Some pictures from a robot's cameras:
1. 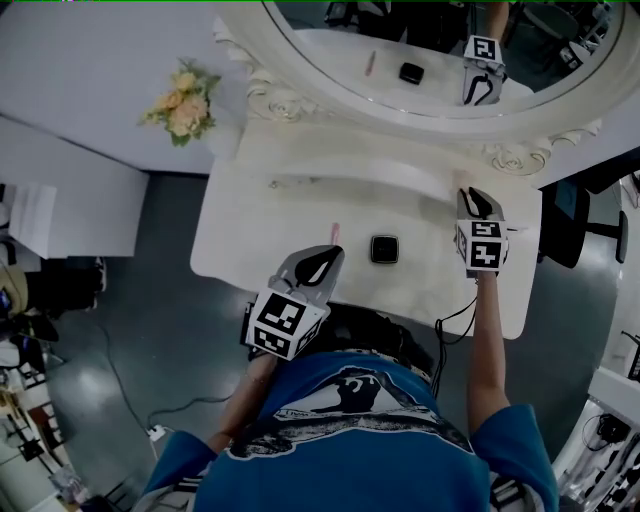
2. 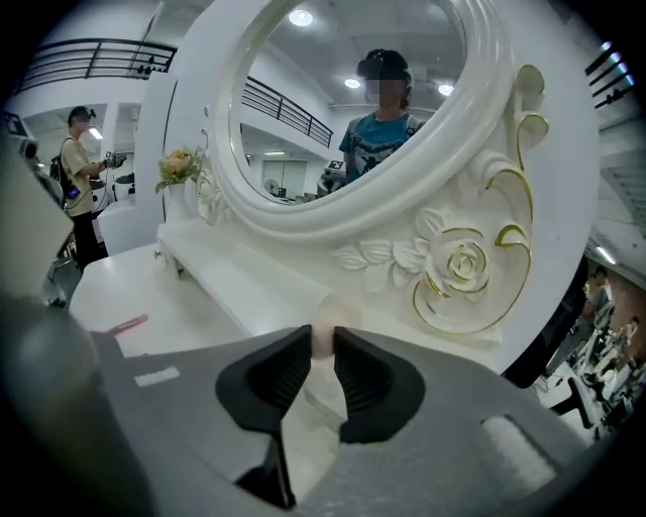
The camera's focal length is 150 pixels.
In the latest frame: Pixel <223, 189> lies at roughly 10.3 inches from the camera.
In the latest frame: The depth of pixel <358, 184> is 5.7 inches.
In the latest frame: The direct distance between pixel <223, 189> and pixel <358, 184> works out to 10.6 inches.
